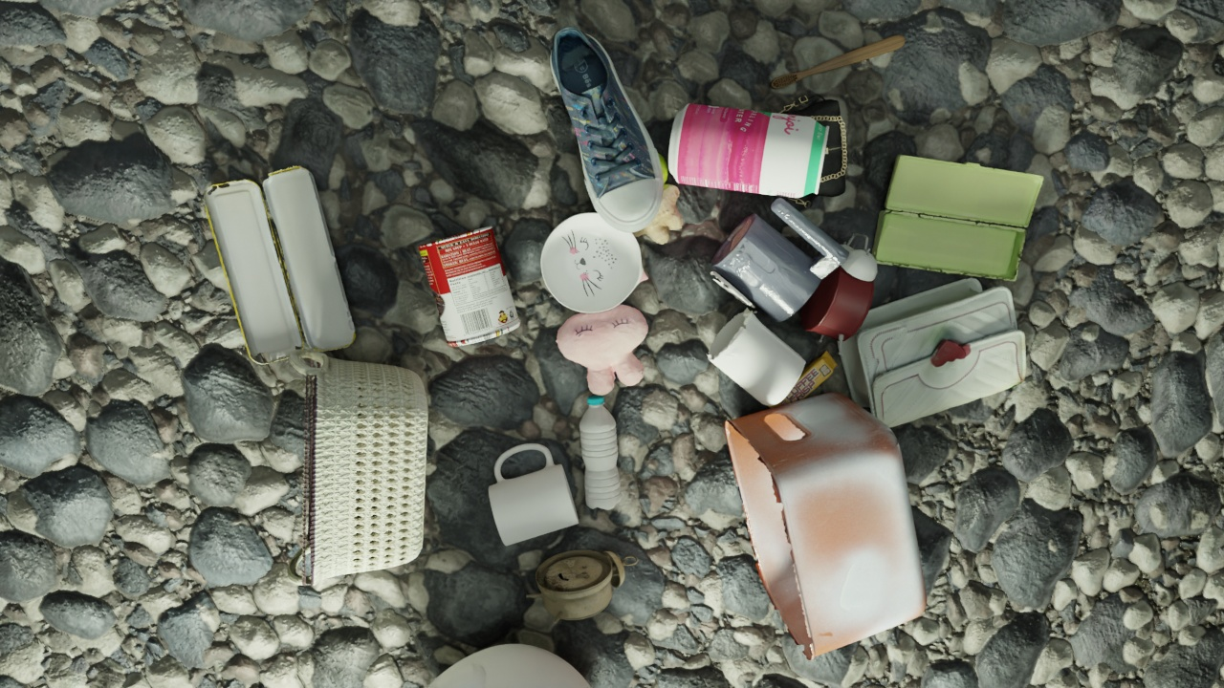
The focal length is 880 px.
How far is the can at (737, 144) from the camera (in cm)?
97.3
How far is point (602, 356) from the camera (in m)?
1.010
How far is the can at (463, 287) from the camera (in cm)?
98.8
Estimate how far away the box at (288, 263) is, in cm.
98.6
